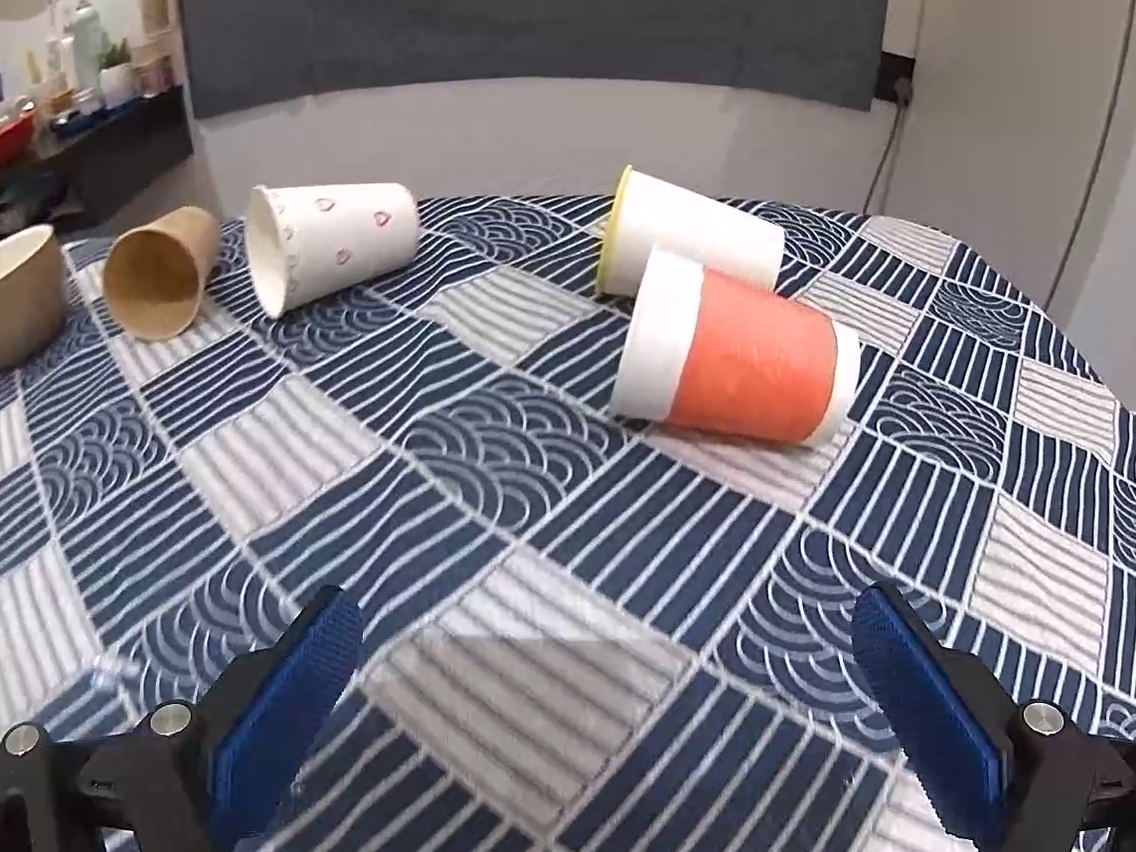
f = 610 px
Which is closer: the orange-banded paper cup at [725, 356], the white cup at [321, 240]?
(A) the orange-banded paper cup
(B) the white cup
(A)
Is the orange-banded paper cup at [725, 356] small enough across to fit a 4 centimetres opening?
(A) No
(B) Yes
(A)
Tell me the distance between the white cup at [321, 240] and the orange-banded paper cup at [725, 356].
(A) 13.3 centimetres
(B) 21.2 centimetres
(B)
